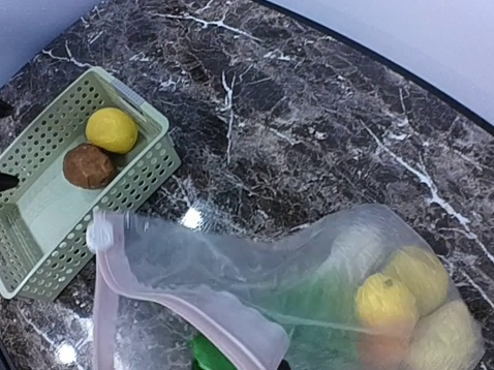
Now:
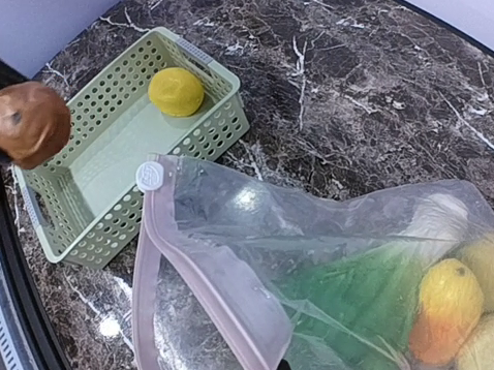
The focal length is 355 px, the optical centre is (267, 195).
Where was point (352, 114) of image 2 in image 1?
[277, 146]
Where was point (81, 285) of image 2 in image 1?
[34, 318]
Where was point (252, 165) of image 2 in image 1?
[184, 199]
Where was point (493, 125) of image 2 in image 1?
[412, 149]
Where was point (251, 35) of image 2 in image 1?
[183, 71]
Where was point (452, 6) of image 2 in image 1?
[375, 35]
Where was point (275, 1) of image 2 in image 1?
[207, 35]
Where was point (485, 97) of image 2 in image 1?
[405, 122]
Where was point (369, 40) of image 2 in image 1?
[294, 72]
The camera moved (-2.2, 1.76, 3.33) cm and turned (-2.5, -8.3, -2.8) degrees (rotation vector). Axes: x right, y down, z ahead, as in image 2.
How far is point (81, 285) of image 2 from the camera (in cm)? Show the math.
Match in image 1: (34, 318)
Lens distortion: too large to triangulate
Depth ≈ 41.2 cm
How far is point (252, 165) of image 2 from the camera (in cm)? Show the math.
Match in image 1: (184, 199)
Lens distortion: small
Corrected for the turn = (184, 199) rotated by (2.5, 8.3, 2.8) degrees = (237, 181)
Parallax in y = 181 − 165 = 16 px
Pixels from centre = 181 − 195 = -14 px
Depth = (focal length × move down − pixels from centre × move ahead) / parallax = (355 × 1.76 − (-14) × 3.33) / 16 = (624.8 − (-46.62)) / 16 = 671.42 / 16 = 42.0 cm
